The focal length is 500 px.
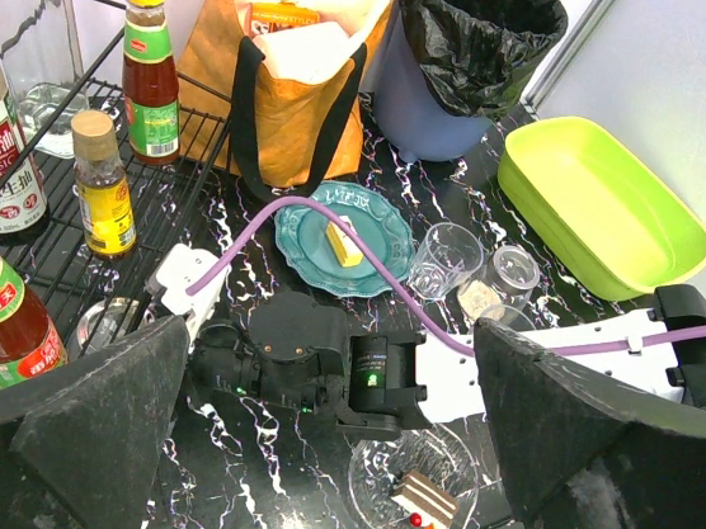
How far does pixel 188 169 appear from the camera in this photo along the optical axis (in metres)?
0.727

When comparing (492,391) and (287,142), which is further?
(287,142)

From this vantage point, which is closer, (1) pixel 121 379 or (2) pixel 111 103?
(1) pixel 121 379

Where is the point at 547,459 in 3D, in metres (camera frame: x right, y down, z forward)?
(0.038, 0.039, 0.099)

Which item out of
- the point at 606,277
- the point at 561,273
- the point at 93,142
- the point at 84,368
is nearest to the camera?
the point at 84,368

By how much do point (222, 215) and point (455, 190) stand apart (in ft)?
1.322

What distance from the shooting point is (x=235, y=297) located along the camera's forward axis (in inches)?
24.96

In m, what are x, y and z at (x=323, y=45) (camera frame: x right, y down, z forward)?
(-0.039, -0.285, 0.635)

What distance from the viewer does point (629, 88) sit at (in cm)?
95.4

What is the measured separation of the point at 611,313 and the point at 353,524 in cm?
53.8

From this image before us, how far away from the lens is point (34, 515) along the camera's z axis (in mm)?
72

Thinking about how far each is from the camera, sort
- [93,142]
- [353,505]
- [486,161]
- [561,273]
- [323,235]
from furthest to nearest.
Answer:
[486,161] > [561,273] > [323,235] > [353,505] > [93,142]

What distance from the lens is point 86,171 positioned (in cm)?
37.0

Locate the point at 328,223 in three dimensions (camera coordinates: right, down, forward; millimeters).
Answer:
(-37, -60, 729)

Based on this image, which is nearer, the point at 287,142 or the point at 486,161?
the point at 287,142

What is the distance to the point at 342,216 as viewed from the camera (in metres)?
0.749

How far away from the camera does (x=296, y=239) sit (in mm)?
699

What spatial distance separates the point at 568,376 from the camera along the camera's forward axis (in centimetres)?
9.8

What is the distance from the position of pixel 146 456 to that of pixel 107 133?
30.4 cm

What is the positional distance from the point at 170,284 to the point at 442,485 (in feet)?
1.325

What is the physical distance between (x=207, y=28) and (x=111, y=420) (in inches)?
22.87

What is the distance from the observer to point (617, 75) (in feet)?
3.176

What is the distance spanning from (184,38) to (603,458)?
2.641 ft
